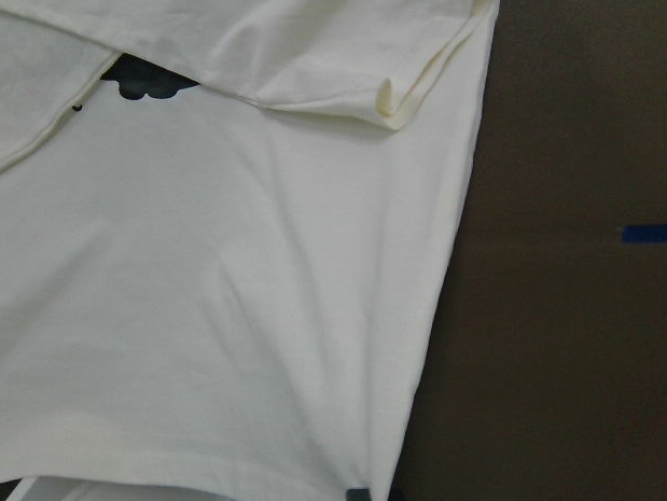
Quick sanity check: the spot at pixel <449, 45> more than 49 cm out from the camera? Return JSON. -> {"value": false}
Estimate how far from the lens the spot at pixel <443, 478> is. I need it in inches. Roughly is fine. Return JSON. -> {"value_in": 13}
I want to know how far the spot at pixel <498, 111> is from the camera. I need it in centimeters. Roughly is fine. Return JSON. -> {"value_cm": 27}
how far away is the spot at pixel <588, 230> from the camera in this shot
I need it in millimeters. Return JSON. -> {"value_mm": 273}
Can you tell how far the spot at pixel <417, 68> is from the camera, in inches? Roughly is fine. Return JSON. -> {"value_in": 11}
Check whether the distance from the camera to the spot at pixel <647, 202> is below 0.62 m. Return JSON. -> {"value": true}
